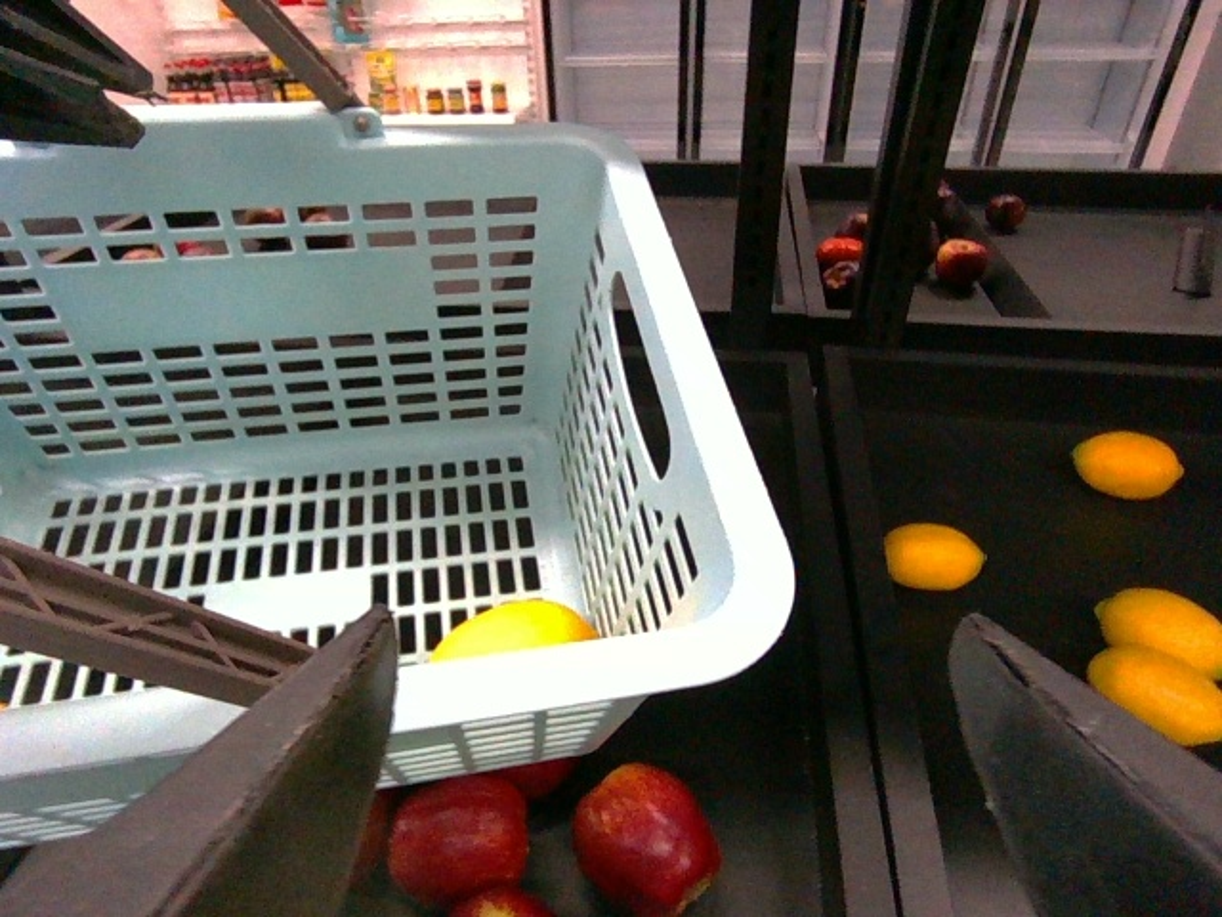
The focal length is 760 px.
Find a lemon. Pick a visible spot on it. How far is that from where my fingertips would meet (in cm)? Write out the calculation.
Where the fingertips would meet: at (670, 638), depth ~ 10.0 cm
Lemon: at (1121, 463), depth ~ 72.7 cm
Forward = object depth - fingertip depth = 72.7 - 10.0 = 62.7 cm
Right of the fingertips ~ 48.5 cm
Down from the fingertips ~ -2.7 cm
Straight-line distance = sqrt(forward**2 + right**2 + down**2) = sqrt(62.7**2 + 48.5**2 + (-2.7)**2) = 79.3 cm
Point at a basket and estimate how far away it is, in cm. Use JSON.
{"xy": [294, 421], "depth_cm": 44.4}
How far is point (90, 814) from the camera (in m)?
0.258
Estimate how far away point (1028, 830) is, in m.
0.068
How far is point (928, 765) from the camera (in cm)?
8.2
